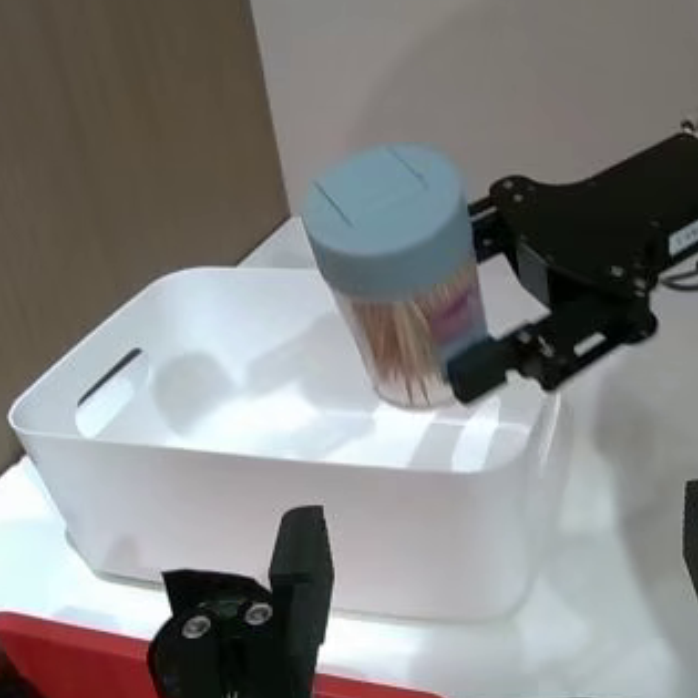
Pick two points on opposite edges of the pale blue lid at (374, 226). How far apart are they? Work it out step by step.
True span ≈ 5.1 cm
Opposite edges: (313, 247), (465, 197)
Span in the image = sqrt((465 - 313)^2 + (247 - 197)^2) = 160 px
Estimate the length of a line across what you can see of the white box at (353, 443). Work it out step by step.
True span ≈ 32.9 cm
Opposite edges: (23, 396), (560, 473)
Span in the image = sqrt((560 - 23)^2 + (473 - 396)^2) = 542 px
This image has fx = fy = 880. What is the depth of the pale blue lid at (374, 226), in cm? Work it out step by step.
Depth = focal length * true span / span in the image = 880 * 5.1 / 160 = 28.1 cm
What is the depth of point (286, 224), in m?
0.956
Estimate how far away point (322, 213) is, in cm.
28.7
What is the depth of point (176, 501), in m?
0.464
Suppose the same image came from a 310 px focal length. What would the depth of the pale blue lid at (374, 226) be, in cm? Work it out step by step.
Depth = focal length * true span / span in the image = 310 * 5.1 / 160 = 9.9 cm
